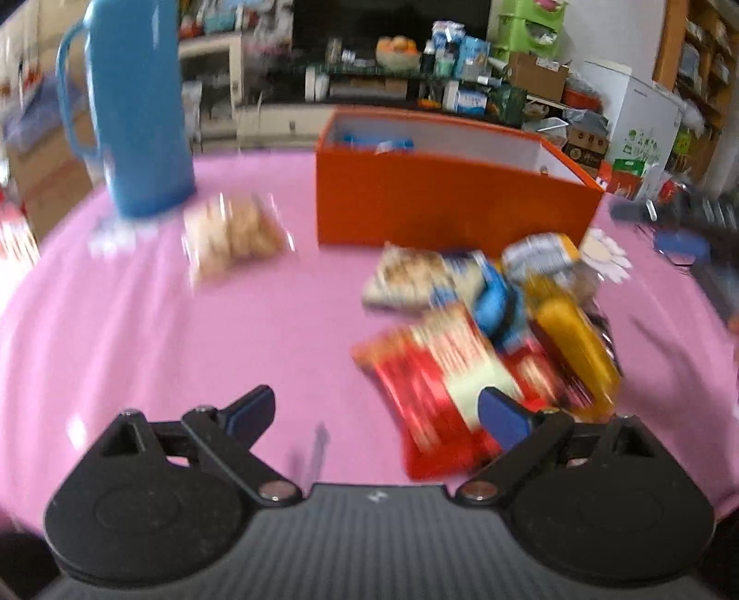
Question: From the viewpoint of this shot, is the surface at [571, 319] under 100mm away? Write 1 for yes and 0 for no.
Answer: 0

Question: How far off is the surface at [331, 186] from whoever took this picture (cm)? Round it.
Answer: 28cm

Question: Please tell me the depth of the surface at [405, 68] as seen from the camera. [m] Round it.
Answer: 1.33m

